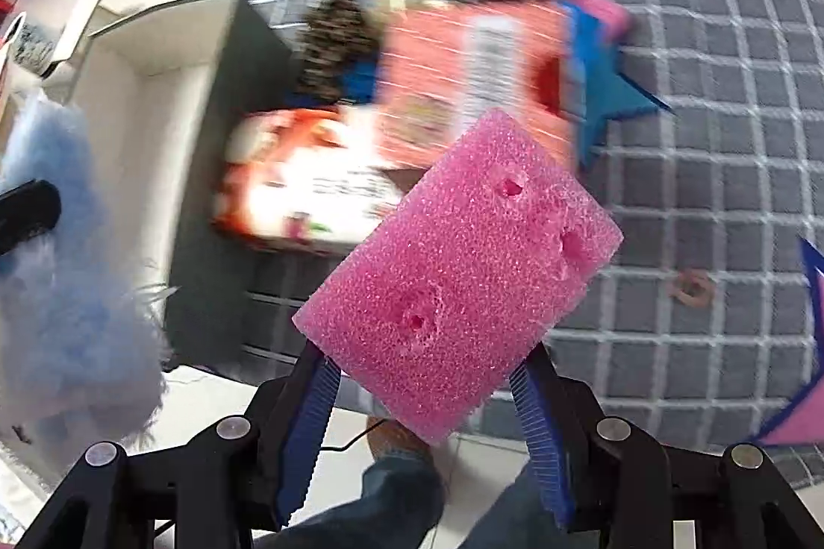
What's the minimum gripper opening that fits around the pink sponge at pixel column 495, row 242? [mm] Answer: Measured across, the pink sponge at pixel column 495, row 242 comes to 44 millimetres.
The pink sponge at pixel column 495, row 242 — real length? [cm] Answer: Measured along its longest side, the pink sponge at pixel column 495, row 242 is about 6.8 centimetres.
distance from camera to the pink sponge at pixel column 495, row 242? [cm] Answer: From the viewpoint of this photo, the pink sponge at pixel column 495, row 242 is 10.1 centimetres away.
